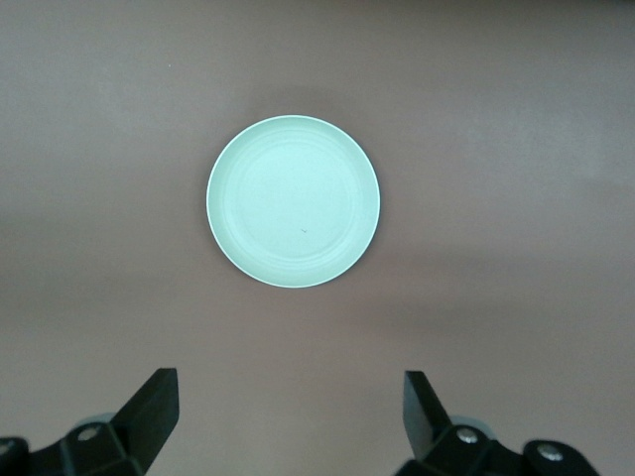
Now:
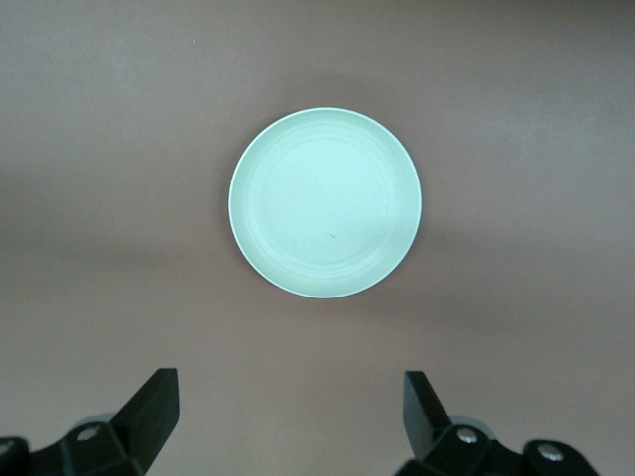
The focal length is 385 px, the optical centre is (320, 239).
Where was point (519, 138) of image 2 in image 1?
[465, 131]
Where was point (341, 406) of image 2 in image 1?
[325, 392]
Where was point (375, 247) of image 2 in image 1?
[343, 238]
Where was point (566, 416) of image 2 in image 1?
[538, 390]
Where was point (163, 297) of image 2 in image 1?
[153, 298]
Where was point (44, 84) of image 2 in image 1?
[39, 112]
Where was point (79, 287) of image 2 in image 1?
[77, 292]
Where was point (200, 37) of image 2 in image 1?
[174, 62]
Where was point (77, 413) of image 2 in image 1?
[79, 413]
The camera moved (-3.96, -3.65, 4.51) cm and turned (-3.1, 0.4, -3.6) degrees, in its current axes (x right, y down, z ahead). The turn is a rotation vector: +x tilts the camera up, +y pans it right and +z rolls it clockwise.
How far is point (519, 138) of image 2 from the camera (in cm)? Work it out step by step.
Same point in image 1: (465, 131)
Lens distortion: small
Corrected for the turn = (465, 131) rotated by (3.1, -0.4, 3.6) degrees = (471, 118)
Shift in x = 471 - 519 = -48 px
Pixels from centre = 471 - 320 = 151 px
Depth = (focal length × move right - pixels from centre × move ahead) / shift = (385 × (-3.96) - 151 × 4.51) / (-48) = (-1524.6 - 681.01) / (-48) = -2205.61 / (-48) = 46.0 cm
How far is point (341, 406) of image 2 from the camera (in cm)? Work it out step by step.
Same point in image 1: (325, 392)
Lens distortion: small
Corrected for the turn = (325, 392) rotated by (3.1, -0.4, 3.6) degrees = (313, 368)
Shift in y = 368 - 406 = -38 px
Pixels from centre = 368 - 239 = 129 px
Depth = (focal length × move down - pixels from centre × move ahead) / shift = (385 × (-3.65) - 129 × 4.51) / (-38) = (-1405.25 - 581.79) / (-38) = -1987.04 / (-38) = 52.3 cm
